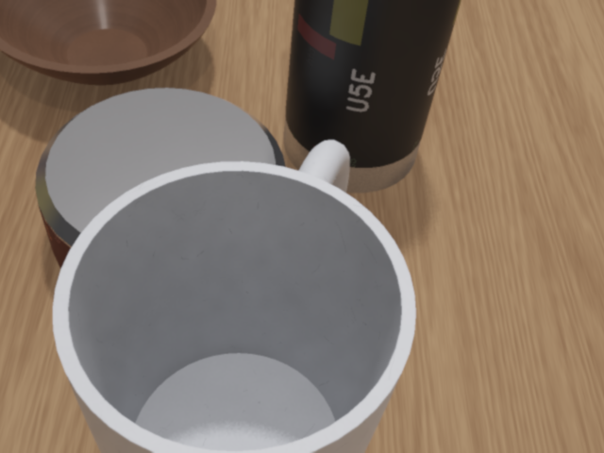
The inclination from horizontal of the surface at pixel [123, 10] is 40 degrees.
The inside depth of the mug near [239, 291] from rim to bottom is 3.4 inches.
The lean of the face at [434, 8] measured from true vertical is 0 degrees.
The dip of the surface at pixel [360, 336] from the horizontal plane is 88 degrees.
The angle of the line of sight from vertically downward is 39 degrees.
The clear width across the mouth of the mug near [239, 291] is 2.8 inches.
